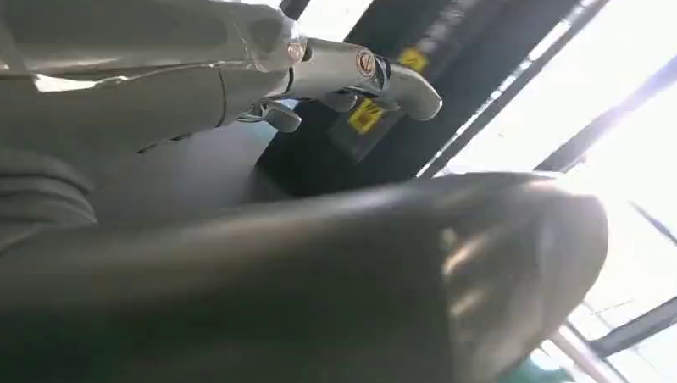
The spot at 494,47 lies at roughly 12.5 in from the camera.
The spot at 324,163 lies at roughly 15.8 in from the camera.
The spot at 130,208 lies at roughly 11.7 in from the camera.
The spot at 121,212 lies at roughly 11.4 in from the camera.
The spot at 215,141 lies at roughly 17.5 in from the camera.
The spot at 236,157 lies at roughly 17.5 in from the camera.
